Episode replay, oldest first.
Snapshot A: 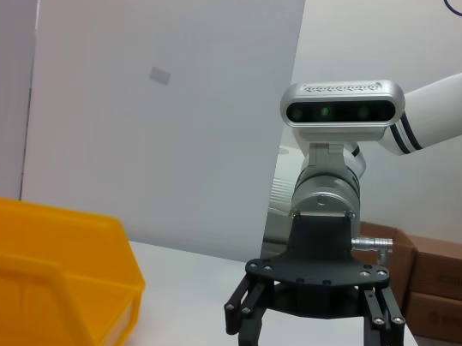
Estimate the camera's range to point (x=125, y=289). 49.3cm, roughly.
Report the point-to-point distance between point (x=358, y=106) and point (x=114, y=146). My estimate is 53.9cm.
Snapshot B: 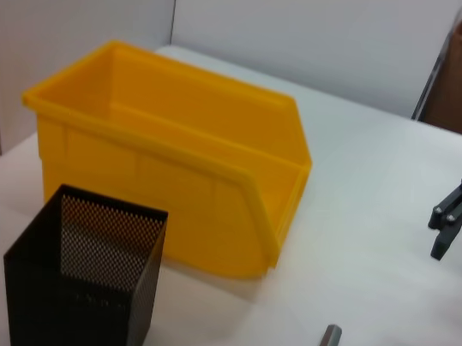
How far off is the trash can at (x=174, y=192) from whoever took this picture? 40.3cm or so.
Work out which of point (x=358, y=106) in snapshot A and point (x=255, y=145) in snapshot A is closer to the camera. Point (x=358, y=106) in snapshot A is nearer the lens.
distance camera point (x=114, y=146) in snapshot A Estimated at 85.2cm.
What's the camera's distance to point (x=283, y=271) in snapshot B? The camera is 46.7cm from point (x=283, y=271) in snapshot B.
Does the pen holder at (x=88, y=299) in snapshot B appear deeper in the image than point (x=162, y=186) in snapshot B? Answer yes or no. no
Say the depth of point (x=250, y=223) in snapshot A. Its depth is about 86.5cm.
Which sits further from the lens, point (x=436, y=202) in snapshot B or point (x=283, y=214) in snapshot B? Point (x=436, y=202) in snapshot B.
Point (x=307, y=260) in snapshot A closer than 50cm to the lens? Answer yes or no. yes
